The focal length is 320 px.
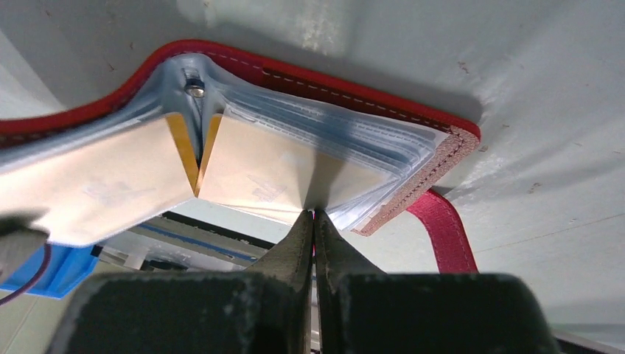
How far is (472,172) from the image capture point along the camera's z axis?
10.2 centimetres

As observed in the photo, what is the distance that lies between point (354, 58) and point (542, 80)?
1.57 inches

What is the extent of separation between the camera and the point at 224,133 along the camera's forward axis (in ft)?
0.309

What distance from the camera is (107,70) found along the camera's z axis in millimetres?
102

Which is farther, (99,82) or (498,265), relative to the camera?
(498,265)

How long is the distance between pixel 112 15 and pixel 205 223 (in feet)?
0.650

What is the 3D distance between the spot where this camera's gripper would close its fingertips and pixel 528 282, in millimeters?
138

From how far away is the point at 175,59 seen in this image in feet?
0.262

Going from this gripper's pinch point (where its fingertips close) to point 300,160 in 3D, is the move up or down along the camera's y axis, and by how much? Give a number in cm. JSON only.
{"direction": "up", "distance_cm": 2.3}

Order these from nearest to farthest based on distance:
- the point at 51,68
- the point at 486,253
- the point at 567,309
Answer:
1. the point at 51,68
2. the point at 486,253
3. the point at 567,309

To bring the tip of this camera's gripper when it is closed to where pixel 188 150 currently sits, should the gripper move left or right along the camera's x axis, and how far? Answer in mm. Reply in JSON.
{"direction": "left", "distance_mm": 39}

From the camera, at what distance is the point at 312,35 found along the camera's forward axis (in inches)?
2.77

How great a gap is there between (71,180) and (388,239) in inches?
5.63

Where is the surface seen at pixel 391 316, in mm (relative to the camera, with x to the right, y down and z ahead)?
(8, 14, 32)

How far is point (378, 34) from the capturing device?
0.066 metres

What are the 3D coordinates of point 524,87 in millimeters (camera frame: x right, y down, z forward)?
(45, -20, 68)

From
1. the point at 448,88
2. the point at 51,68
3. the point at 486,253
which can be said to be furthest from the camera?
the point at 486,253

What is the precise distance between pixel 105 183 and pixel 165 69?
39 millimetres

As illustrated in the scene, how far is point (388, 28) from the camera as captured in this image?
0.211 ft

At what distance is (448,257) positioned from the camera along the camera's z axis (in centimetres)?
12.0

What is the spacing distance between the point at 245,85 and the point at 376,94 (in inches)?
1.33

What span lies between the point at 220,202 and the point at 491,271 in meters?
0.163

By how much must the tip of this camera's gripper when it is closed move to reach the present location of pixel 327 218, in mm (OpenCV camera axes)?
(6, -1, -22)

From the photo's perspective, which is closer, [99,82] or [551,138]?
[551,138]

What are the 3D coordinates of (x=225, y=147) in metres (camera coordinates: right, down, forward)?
(-0.028, -0.010, 0.101)

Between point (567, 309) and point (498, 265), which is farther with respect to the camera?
point (567, 309)

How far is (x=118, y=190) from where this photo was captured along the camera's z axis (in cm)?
9.9
